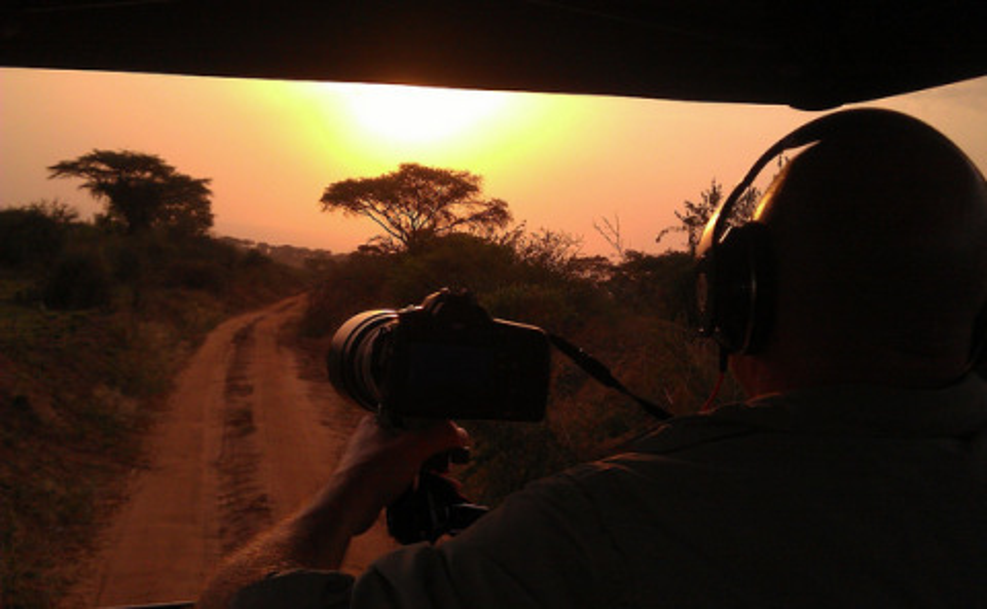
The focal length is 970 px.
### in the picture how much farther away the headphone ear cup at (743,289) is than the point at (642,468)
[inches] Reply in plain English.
Around 5.7 inches, I think.

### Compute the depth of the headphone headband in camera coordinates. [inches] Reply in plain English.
Estimated at 26.6 inches.

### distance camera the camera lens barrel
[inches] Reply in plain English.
The depth is 30.6 inches.

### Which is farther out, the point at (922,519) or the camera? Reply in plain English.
The camera is further away.

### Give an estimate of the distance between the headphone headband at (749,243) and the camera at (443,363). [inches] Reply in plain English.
Just about 9.1 inches.

